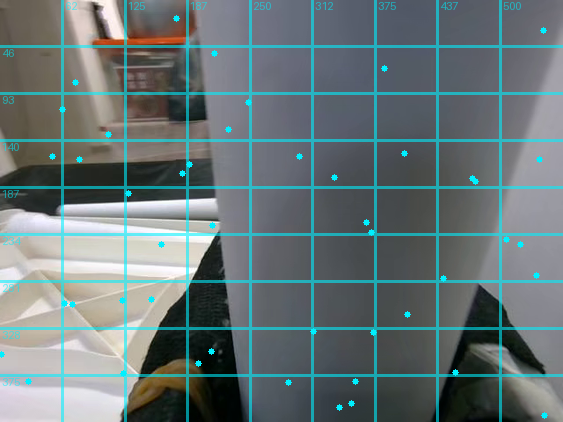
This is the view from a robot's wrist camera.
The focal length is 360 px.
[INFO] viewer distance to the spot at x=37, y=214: 0.481 m
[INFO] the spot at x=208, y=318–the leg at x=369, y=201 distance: 0.034 m
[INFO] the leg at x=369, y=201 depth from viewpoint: 0.049 m
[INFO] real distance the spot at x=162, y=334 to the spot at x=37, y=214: 0.522 m
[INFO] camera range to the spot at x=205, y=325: 0.060 m
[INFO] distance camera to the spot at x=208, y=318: 0.061 m
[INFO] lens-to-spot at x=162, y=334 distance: 0.062 m
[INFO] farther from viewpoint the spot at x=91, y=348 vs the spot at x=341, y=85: the spot at x=91, y=348
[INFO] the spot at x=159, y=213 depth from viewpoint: 0.511 m
